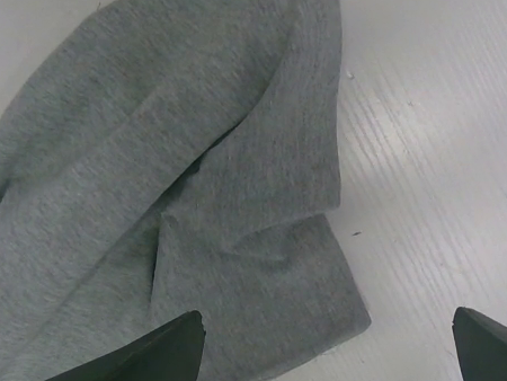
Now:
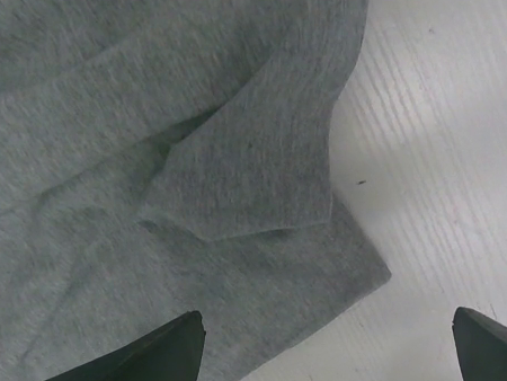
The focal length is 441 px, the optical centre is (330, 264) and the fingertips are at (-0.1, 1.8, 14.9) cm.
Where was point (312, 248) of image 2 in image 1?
[303, 287]
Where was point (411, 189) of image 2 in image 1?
[401, 238]
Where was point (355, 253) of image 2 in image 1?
[343, 298]
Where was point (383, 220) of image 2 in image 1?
[377, 265]
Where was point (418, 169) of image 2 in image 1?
[405, 219]
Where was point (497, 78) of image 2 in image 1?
[467, 134]
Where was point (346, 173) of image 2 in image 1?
[342, 225]
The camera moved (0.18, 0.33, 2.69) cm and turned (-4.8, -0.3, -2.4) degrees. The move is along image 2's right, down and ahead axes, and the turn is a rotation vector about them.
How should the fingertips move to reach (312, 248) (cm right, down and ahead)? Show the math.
In image 1: (303, 287)
Lens distortion: small
With the camera's turn undone = (303, 287) rotated by (4.8, 0.3, 2.4) degrees = (305, 249)
Shift in x = 305 - 312 = -7 px, too small to triangulate
Depth by eye ≈ 23.4 cm
Right of the camera = (x - centre x) · depth / focal length = (312 - 330) · 23.4 / 441 = -1.0 cm
Down from the camera = (y - centre y) · depth / focal length = (248 - 264) · 23.4 / 441 = -0.8 cm
Offset = (right, down, depth) - fingertips = (-1.0, -0.8, 23.4) - (-0.1, 1.8, 14.9) = (-0.9, -2.6, 8.5) cm
Is that point where the fingertips would close? no
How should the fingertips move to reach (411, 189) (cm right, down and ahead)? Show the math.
In image 1: (401, 238)
Lens distortion: small, but there's too little parallax to triangulate reliably
Depth by eye ≈ 22.4 cm
Right of the camera = (x - centre x) · depth / focal length = (411 - 330) · 22.4 / 441 = 4.1 cm
Down from the camera = (y - centre y) · depth / focal length = (189 - 264) · 22.4 / 441 = -3.8 cm
Offset = (right, down, depth) - fingertips = (4.1, -3.8, 22.4) - (-0.1, 1.8, 14.9) = (4.2, -5.6, 7.5) cm
Is that point where the fingertips would close? no
